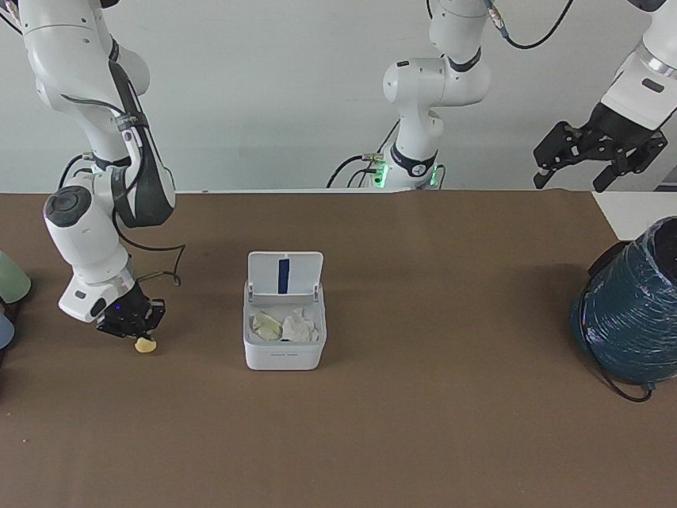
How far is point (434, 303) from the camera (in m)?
1.052
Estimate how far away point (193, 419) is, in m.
0.896
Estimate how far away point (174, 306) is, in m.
1.041
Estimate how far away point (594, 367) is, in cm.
96.7
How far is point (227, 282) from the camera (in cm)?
107.9
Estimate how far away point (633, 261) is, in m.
0.859
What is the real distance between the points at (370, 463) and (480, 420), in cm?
22.7
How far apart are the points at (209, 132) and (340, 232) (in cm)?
90.2
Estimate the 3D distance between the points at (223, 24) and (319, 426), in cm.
126.6
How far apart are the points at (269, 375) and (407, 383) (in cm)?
26.9
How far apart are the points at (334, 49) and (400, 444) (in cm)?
128.4
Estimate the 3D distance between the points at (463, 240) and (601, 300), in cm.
31.7
